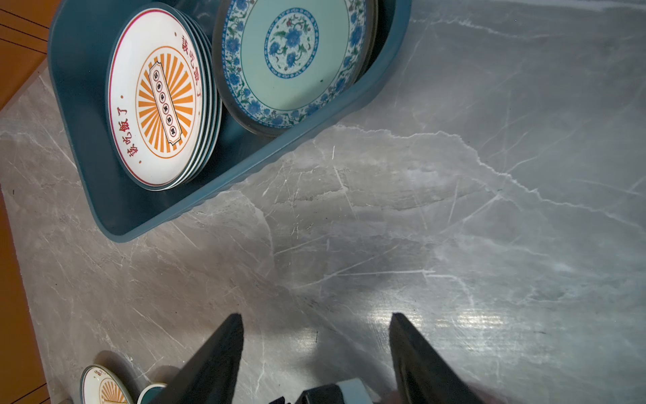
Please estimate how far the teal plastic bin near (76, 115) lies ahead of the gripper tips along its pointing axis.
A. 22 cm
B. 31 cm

A.

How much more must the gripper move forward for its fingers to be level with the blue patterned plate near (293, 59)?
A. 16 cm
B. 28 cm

A.

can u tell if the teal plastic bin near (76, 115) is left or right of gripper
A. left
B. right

A.

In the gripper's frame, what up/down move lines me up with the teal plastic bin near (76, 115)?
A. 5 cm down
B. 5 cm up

B.

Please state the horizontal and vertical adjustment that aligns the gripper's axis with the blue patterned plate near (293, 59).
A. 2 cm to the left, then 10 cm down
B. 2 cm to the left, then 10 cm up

B.

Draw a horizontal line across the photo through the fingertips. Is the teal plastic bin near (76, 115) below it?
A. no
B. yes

A.

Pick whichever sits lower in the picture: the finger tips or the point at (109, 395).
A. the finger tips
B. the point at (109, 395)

B.

